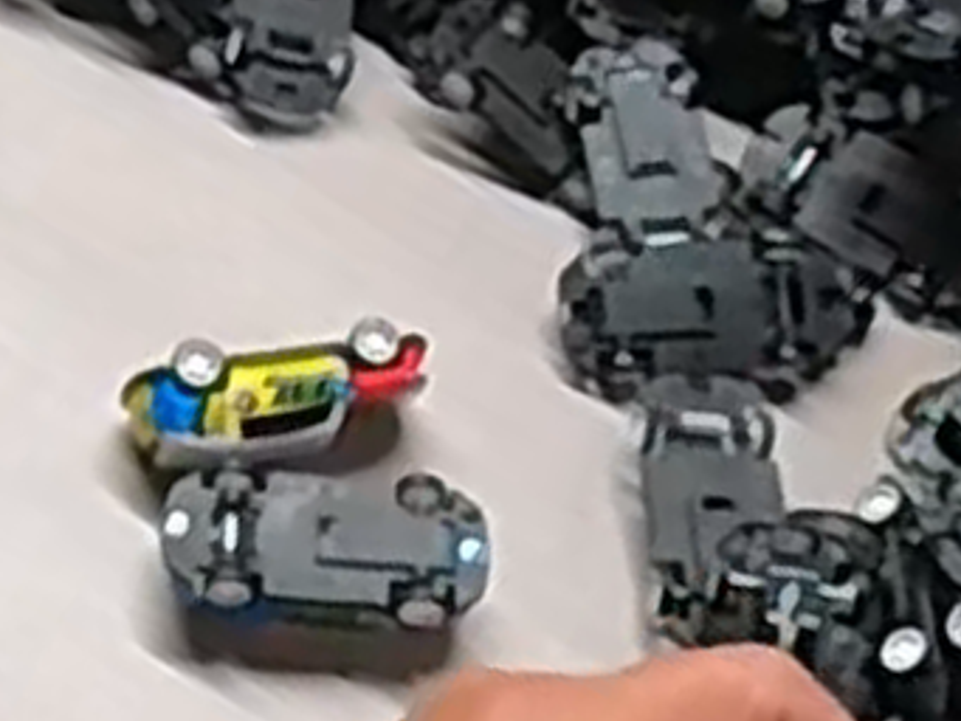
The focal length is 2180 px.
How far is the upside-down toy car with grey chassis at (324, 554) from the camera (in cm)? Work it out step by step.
Endpoints: (160, 550), (492, 556)
Actual span: about 6.8 cm
Span in the image = sqrt((492 - 160)^2 + (556 - 550)^2) = 332 px
Depth = focal length * actual span / span in the image = 2180 * 6.8 / 332 = 44.7 cm
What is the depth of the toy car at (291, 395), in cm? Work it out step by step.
Endpoints: (119, 413), (426, 378)
Actual span: about 6.5 cm
Span in the image = sqrt((426 - 119)^2 + (413 - 378)^2) = 309 px
Depth = focal length * actual span / span in the image = 2180 * 6.5 / 309 = 45.9 cm
